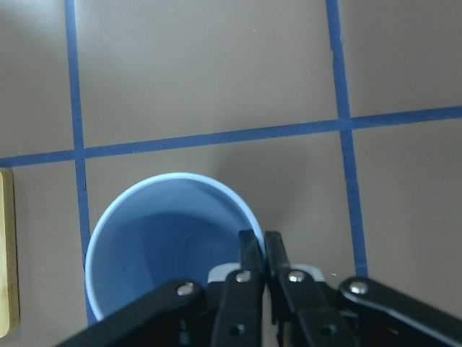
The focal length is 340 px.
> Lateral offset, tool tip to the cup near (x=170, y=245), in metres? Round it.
Left by 0.06 m
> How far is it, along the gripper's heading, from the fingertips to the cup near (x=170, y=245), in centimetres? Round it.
6 cm
